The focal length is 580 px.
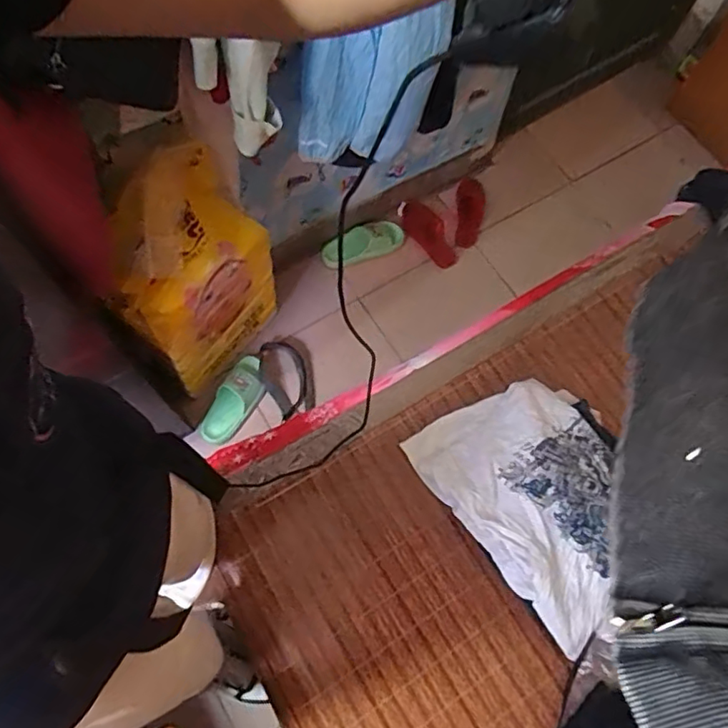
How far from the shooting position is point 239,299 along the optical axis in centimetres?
128.5

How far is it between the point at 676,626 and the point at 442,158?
57.85 inches

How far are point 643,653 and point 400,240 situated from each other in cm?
148.2

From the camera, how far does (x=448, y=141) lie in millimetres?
1501

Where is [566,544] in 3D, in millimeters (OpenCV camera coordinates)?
(332, 297, 945)

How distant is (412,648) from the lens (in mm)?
929

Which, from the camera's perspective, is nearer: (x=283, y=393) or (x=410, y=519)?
(x=410, y=519)

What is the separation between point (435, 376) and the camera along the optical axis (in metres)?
1.11

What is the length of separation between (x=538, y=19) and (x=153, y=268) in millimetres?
830

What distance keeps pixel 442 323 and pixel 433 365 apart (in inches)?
17.89

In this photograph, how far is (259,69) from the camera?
780 millimetres

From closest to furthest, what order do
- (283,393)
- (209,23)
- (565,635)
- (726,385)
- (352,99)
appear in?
(726,385), (209,23), (565,635), (352,99), (283,393)

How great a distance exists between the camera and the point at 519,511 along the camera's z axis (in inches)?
37.72

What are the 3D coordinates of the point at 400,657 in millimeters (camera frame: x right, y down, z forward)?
(58, 470, 922)

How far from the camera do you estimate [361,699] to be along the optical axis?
0.90m

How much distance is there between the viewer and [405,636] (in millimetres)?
935

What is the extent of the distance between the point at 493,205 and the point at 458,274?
1.223ft

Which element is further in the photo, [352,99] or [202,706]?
[202,706]

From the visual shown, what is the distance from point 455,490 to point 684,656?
770mm

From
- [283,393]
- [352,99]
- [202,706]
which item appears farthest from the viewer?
[283,393]

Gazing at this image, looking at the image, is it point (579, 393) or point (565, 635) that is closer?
point (565, 635)

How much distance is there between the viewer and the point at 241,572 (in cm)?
96.2

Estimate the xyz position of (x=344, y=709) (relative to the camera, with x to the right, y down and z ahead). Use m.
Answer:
(-0.030, 0.532, 0.887)
